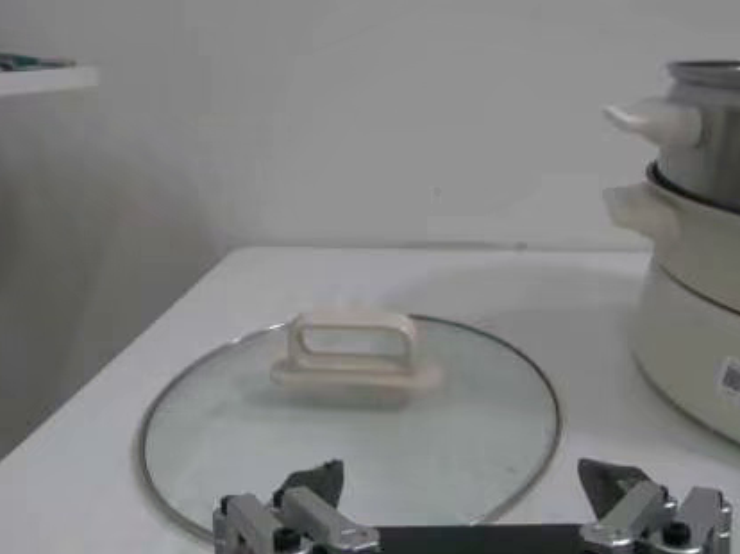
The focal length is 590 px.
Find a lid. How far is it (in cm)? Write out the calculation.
Position in the image: (397, 394)
Endpoints: (141, 431), (559, 409)
Span in the image = sqrt((559 - 141)^2 + (431 - 409)^2) = 419 px
True span ≈ 28.3 cm
Distance from the camera = focal length * true span / span in the image = 590 * 28.3 / 419 = 39.8 cm
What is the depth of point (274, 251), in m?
0.723
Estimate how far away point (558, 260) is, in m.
0.685
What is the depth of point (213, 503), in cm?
33.0
